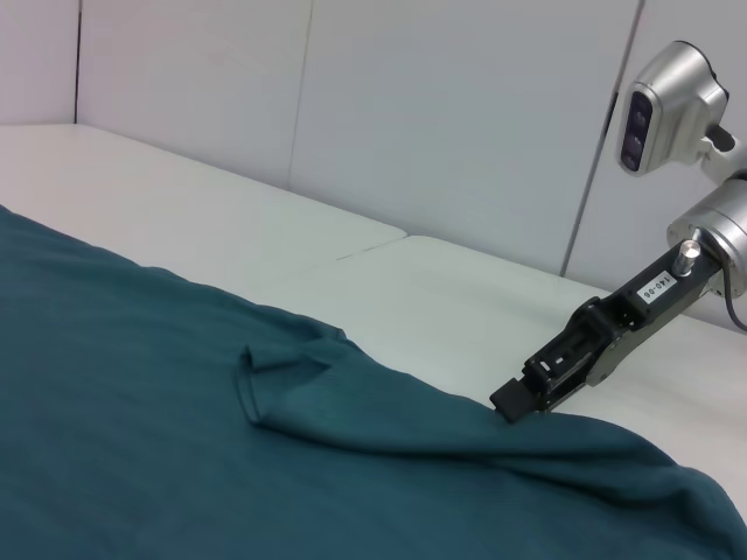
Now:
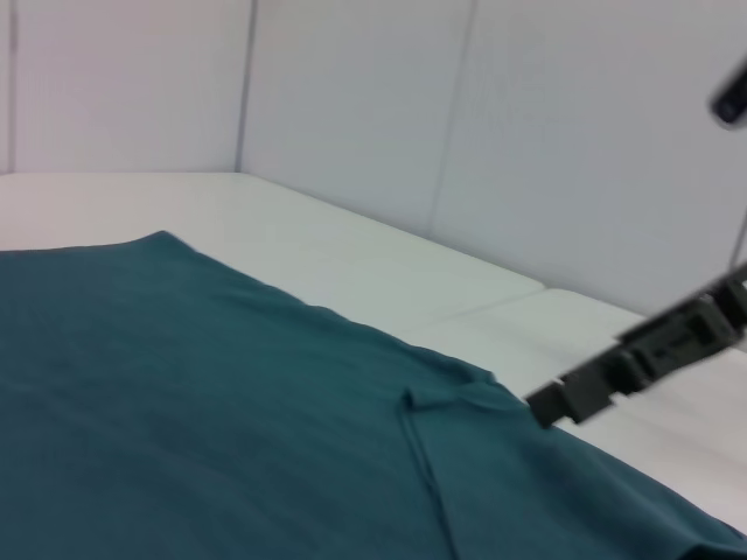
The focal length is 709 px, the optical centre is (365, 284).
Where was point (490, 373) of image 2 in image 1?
[340, 330]
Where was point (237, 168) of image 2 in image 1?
[75, 120]
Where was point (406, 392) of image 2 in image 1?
[245, 351]
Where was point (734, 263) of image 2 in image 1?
[585, 200]
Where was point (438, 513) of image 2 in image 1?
[270, 486]
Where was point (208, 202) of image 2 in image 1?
[34, 157]
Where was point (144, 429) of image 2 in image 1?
out of view
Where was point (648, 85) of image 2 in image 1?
[497, 21]
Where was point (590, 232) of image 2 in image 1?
[448, 176]
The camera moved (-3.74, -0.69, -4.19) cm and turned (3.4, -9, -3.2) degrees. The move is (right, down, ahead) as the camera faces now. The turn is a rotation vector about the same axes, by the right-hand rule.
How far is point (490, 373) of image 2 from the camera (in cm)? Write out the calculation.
Same point in image 1: (340, 330)
Lens distortion: small
Corrected for the turn = (340, 330) rotated by (-3.4, 9, 3.2) degrees = (448, 375)
Shift in x = 448 − 490 = -42 px
Pixels from centre = 448 − 365 = 83 px
Depth = (focal length × move right − pixels from centre × move ahead) / shift = (709 × (-3.74) − 83 × (-4.19)) / (-42) = (-2651.66 − (-347.77)) / (-42) = -2303.89 / (-42) = 54.9 cm
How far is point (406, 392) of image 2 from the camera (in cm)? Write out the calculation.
Same point in image 1: (245, 351)
Lens distortion: small
Corrected for the turn = (245, 351) rotated by (-3.4, 9, 3.2) degrees = (352, 389)
Shift in x = 352 − 406 = -54 px
Pixels from centre = 352 − 365 = -13 px
Depth = (focal length × move right − pixels from centre × move ahead) / shift = (709 × (-3.74) − (-13) × (-4.19)) / (-54) = (-2651.66 − 54.47) / (-54) = -2706.13 / (-54) = 50.1 cm
